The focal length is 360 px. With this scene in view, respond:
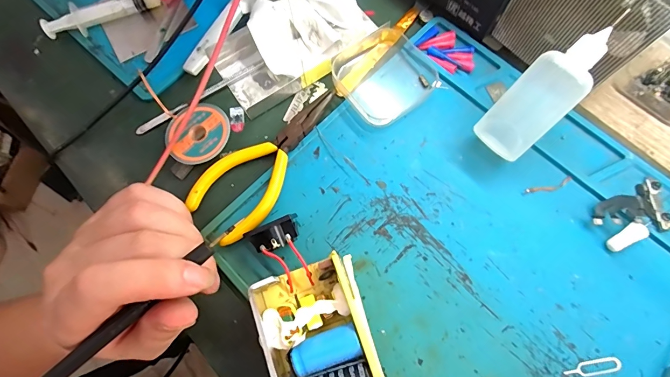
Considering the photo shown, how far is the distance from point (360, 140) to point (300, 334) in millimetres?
136

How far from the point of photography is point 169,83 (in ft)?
0.90

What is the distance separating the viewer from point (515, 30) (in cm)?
25.0

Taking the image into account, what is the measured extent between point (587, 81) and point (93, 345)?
0.29m

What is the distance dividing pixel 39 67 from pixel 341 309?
303 millimetres

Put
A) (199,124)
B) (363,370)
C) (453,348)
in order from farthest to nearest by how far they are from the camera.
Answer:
(199,124), (453,348), (363,370)

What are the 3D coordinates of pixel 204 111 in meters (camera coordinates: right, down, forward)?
(-0.093, -0.055, 0.254)

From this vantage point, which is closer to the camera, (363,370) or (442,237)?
(363,370)

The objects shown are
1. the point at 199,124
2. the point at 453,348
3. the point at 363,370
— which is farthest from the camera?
the point at 199,124

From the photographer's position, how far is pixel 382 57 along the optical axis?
277 millimetres

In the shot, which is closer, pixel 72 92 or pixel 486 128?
pixel 486 128

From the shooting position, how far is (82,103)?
0.890 ft

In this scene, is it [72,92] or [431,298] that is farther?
[72,92]

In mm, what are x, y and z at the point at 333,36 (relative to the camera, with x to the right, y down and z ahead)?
(-1, -115, 271)

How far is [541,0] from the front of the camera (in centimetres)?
22.4

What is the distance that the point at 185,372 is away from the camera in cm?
41.5

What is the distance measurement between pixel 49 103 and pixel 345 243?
0.820 feet

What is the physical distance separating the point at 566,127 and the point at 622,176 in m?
0.05

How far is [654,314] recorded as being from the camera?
21.5 centimetres

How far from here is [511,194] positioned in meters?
0.24

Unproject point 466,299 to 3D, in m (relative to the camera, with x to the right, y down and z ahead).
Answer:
(0.082, 0.069, 0.222)

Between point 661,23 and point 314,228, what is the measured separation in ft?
0.74

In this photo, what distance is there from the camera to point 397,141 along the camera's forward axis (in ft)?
0.84
